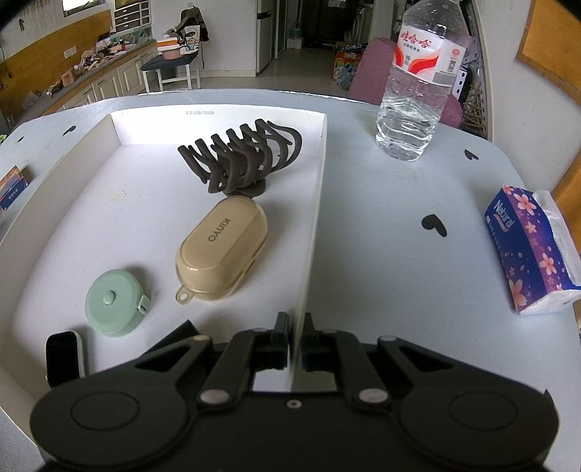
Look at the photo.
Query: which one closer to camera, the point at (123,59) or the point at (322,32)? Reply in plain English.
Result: Looking at the point at (123,59) and the point at (322,32), what sits nearer the lens is the point at (123,59).
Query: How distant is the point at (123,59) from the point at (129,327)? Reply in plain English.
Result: distance from the point at (129,327) to the point at (123,59) is roughly 261.8 cm
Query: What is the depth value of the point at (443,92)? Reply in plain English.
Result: In this image, the depth of the point at (443,92) is roughly 21.0 cm.
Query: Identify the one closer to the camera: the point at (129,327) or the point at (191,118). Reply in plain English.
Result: Between the point at (191,118) and the point at (129,327), the nearer to the camera turns out to be the point at (129,327).
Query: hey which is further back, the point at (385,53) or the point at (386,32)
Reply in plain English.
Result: Ranking the point at (385,53) and the point at (386,32) by depth, the farther comes out as the point at (386,32).
